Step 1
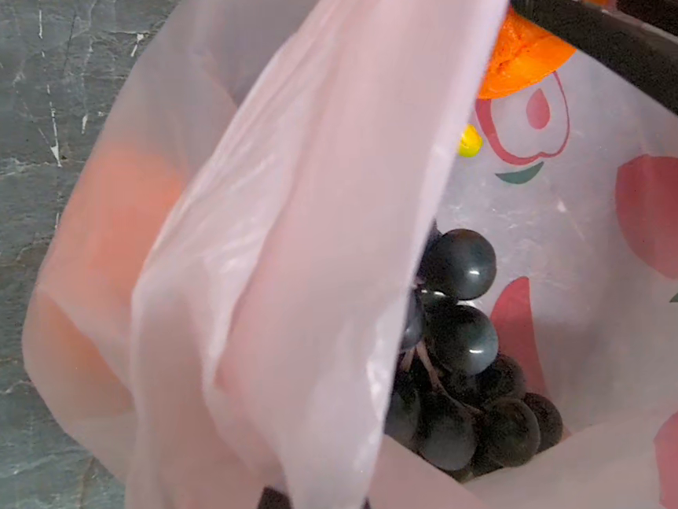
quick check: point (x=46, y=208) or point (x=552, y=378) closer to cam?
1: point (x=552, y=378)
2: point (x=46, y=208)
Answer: 2
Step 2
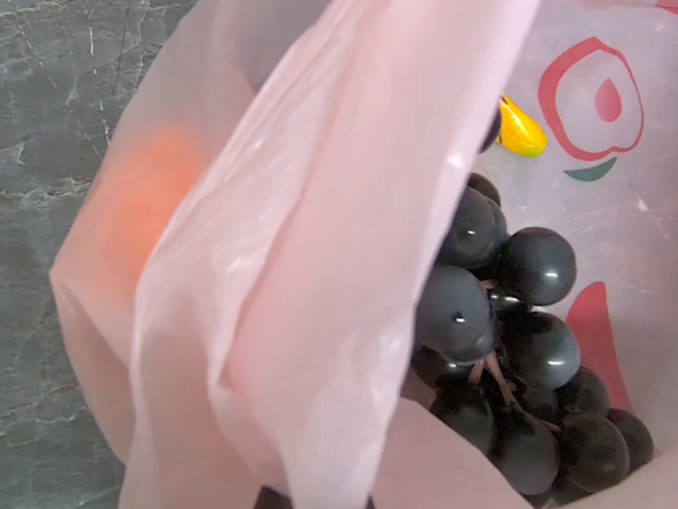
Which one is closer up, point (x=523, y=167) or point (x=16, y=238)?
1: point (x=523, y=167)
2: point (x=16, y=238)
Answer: 2
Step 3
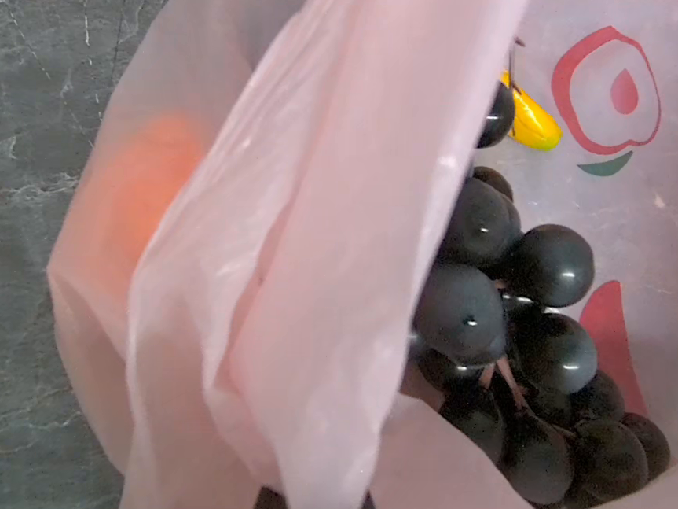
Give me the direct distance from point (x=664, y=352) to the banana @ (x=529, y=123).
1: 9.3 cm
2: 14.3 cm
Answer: 1
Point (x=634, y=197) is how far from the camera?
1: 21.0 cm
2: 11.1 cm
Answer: 1
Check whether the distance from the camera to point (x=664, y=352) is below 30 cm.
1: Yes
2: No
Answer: 1
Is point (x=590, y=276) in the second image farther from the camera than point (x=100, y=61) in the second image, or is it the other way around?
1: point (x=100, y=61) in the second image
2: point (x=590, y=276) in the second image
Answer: 2
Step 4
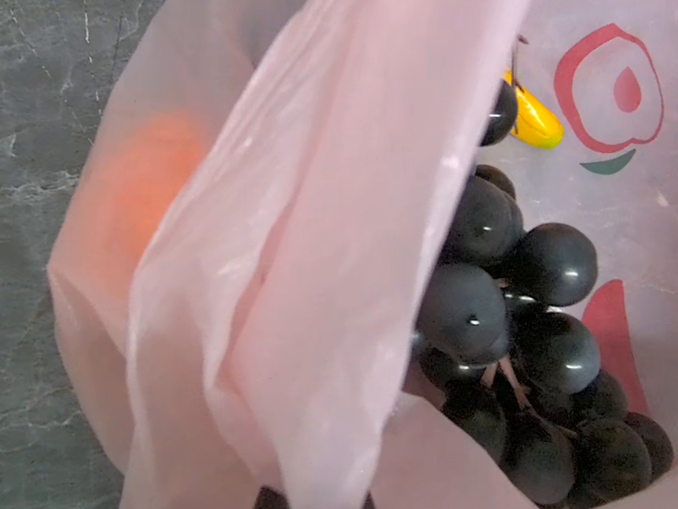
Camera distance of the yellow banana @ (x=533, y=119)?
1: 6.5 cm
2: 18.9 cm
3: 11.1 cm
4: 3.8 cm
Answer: 2
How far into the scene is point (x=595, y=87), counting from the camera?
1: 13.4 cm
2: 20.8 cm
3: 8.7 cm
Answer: 2
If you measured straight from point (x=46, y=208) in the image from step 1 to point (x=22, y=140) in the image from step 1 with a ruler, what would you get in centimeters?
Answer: 2.1 cm
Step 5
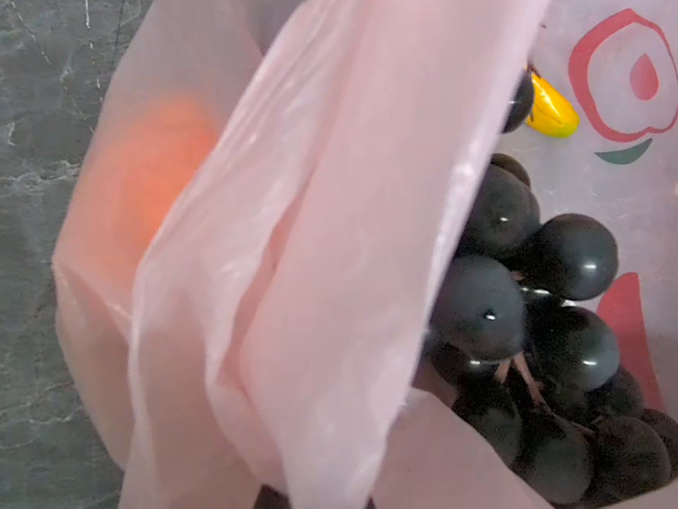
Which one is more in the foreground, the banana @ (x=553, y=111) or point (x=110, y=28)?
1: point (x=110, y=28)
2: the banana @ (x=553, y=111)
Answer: 1
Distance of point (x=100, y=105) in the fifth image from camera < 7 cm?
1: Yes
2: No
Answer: 2
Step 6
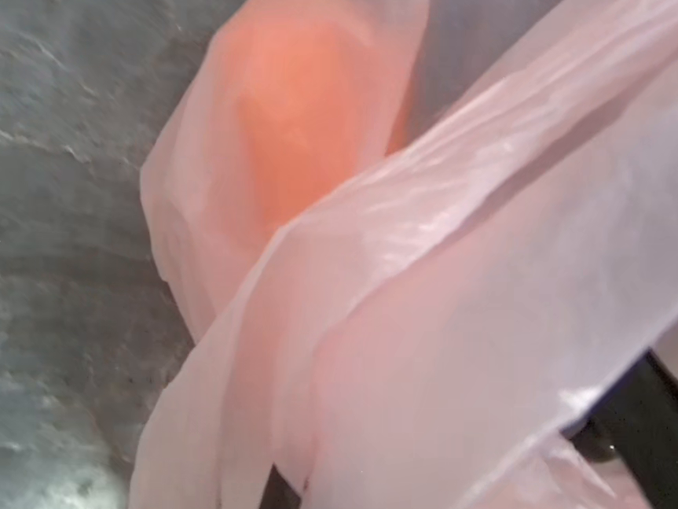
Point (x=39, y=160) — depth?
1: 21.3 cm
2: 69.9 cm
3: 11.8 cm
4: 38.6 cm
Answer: 3
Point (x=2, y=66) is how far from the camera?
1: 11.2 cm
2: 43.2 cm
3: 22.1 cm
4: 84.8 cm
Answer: 1
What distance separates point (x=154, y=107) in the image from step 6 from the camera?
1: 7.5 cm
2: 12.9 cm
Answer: 2
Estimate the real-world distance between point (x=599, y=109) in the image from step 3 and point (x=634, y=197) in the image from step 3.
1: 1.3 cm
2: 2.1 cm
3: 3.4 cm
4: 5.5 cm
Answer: 3
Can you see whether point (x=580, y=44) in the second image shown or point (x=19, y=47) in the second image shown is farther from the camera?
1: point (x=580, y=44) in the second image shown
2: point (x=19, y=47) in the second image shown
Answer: 1
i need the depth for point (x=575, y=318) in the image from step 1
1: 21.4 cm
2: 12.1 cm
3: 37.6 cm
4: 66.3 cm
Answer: 1
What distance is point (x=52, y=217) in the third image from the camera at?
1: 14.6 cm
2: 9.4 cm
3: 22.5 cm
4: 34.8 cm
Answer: 1
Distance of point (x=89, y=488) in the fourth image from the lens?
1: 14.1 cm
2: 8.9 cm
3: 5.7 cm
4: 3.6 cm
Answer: 1
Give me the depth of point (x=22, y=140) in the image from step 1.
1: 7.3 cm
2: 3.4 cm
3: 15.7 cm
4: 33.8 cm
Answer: 3
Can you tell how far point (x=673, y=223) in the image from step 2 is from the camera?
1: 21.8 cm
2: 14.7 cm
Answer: 1
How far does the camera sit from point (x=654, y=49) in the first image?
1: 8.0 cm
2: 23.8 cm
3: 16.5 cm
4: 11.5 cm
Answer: 4
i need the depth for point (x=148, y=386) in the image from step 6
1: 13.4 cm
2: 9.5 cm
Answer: 1
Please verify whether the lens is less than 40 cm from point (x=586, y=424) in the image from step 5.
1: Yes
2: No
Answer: 1
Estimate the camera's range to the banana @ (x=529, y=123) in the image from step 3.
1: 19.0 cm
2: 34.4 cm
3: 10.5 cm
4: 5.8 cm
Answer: 1
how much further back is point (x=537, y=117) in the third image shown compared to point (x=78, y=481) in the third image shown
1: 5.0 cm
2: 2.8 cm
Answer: 1
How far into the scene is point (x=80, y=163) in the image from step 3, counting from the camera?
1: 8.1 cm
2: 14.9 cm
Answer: 2
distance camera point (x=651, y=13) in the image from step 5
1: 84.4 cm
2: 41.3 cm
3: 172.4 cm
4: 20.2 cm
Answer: 4
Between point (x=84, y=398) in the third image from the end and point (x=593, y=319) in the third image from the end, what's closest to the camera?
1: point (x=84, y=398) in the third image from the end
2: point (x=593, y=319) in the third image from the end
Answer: 1
